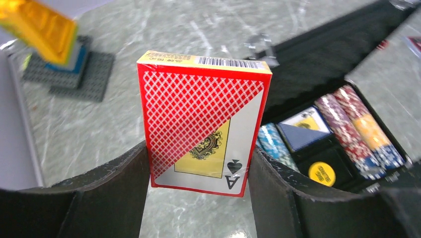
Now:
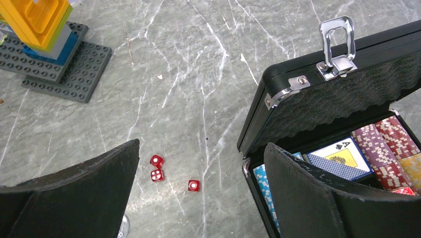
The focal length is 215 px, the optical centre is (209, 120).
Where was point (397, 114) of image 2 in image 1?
[352, 83]
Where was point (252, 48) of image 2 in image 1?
[231, 39]
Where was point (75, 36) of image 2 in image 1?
[84, 49]
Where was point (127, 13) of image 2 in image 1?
[123, 20]
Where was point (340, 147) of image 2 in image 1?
[305, 115]
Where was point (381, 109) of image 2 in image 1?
[338, 80]
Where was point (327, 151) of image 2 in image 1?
[295, 120]
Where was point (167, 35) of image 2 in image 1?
[158, 36]
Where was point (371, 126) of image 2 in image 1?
[329, 96]
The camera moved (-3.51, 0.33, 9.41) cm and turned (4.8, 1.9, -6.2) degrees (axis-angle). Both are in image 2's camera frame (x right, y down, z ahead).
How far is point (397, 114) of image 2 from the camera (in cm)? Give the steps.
Same point in image 1: (352, 83)
Lens distortion: small
Corrected for the turn = (352, 83) rotated by (-4.8, -1.9, 6.2) degrees = (343, 117)
Shift in x = 343 - 397 = -54 px
Pixels from centre = 343 - 209 = 134 px
Depth = (focal length * move right - pixels from centre * move ahead) / shift = (215 * (-3.51) - 134 * 9.41) / (-54) = (-754.65 - 1260.94) / (-54) = -2015.59 / (-54) = 37.3 cm
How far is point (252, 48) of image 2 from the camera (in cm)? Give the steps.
Same point in image 1: (231, 39)
Lens distortion: small
Corrected for the turn = (231, 39) rotated by (-4.8, -1.9, 6.2) degrees = (231, 62)
Shift in x = 231 - 252 = -21 px
Pixels from centre = 231 - 209 = 22 px
Depth = (focal length * move right - pixels from centre * move ahead) / shift = (215 * (-3.51) - 22 * 9.41) / (-21) = (-754.65 - 207.02) / (-21) = -961.67 / (-21) = 45.8 cm
